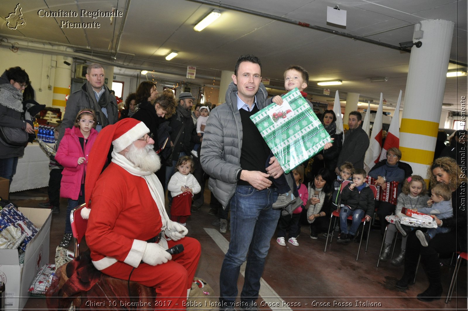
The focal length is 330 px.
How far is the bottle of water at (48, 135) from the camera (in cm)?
588.3
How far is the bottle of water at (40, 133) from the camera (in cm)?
584.0
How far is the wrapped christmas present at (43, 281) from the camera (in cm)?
261.9
